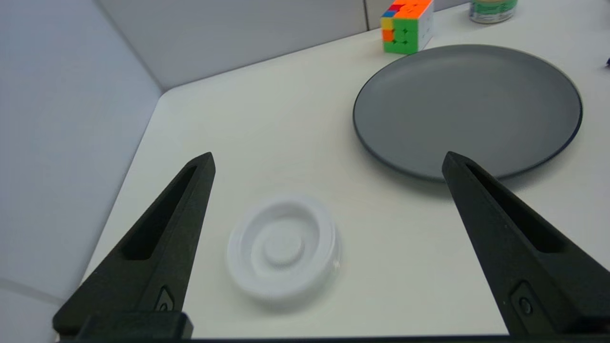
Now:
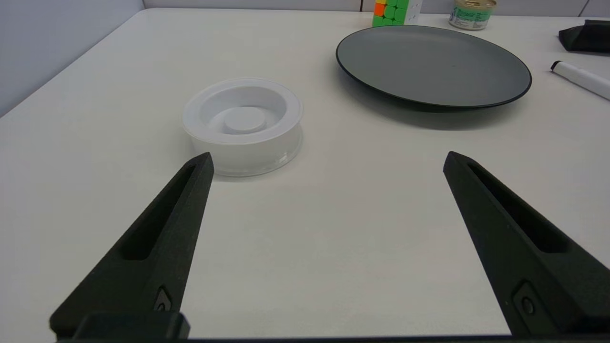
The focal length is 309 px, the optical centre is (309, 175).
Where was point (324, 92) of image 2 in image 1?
[351, 170]
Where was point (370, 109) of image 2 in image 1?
[401, 186]
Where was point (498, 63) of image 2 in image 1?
[537, 83]
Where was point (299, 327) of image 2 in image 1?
out of view
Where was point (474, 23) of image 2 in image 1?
[500, 14]
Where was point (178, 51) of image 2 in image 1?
[204, 145]
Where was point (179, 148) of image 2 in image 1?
[232, 281]
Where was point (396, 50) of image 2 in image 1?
[416, 88]
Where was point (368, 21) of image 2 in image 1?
[379, 45]
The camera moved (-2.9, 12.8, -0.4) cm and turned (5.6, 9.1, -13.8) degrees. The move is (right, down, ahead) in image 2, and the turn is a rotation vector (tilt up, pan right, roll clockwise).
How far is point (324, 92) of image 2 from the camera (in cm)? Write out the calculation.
Match in image 1: (351, 170)
Lens distortion: small
Without the rotation = (351, 170) rotated by (-5.6, -9.1, 13.8) degrees = (299, 204)
Disparity in y = 204 - 92 = 112 px
Pixels from centre = 204 - 175 = 29 px
Depth = (focal length * move down - pixels from centre * move ahead) / disparity = (309 * 12.8 - 29 * (-0.4)) / 112 = (3955.2 - (-11.6)) / 112 = 3966.8 / 112 = 35.4 cm
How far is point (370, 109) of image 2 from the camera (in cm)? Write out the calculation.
Match in image 1: (401, 186)
Lens distortion: small
Without the rotation = (401, 186) rotated by (-5.6, -9.1, 13.8) degrees = (342, 231)
Disparity in y = 231 - 109 = 122 px
Pixels from centre = 231 - 175 = 56 px
Depth = (focal length * move down - pixels from centre * move ahead) / disparity = (309 * 12.8 - 56 * (-0.4)) / 122 = (3955.2 - (-22.4)) / 122 = 3977.6 / 122 = 32.6 cm
